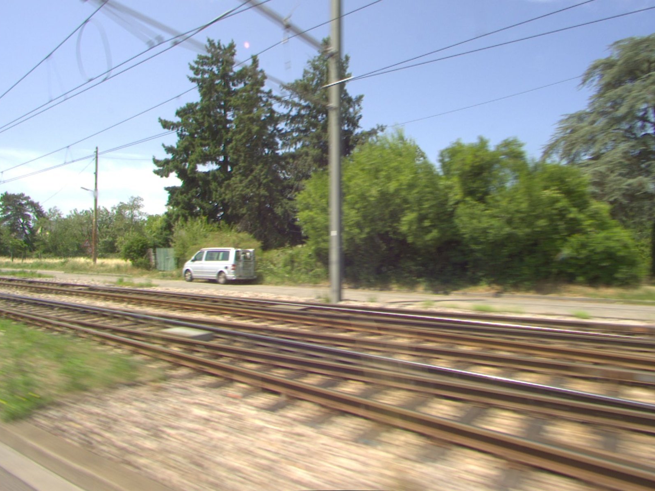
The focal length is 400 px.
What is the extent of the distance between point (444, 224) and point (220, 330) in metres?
11.7

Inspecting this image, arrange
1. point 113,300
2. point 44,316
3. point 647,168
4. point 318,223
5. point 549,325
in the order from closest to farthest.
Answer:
point 549,325
point 44,316
point 113,300
point 318,223
point 647,168

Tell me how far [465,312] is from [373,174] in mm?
9008

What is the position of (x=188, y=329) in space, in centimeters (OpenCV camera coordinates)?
(-267, 156, 784)

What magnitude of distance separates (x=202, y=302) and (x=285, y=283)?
8.46m

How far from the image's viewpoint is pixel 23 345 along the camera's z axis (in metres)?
5.75

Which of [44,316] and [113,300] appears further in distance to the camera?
[113,300]

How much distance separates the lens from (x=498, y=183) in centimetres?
1601

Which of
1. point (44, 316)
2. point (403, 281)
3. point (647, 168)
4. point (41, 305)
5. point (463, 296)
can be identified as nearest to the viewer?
point (44, 316)

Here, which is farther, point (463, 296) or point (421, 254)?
point (421, 254)

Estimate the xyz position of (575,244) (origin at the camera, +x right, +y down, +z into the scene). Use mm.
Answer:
(9132, -17, 14484)

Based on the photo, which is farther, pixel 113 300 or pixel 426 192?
pixel 426 192

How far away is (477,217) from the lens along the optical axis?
1513cm

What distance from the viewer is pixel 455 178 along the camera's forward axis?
1785 cm

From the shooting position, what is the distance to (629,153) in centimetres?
2310

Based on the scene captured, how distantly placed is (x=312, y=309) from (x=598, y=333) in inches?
262

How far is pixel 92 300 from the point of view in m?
13.8

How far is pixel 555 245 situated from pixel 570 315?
537 cm

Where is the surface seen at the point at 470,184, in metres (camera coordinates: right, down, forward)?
(5.92, -2.40, 16.39)

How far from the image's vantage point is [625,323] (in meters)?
8.68

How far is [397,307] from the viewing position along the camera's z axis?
37.0 feet

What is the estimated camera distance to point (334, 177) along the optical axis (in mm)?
12724

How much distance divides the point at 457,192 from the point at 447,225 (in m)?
1.46
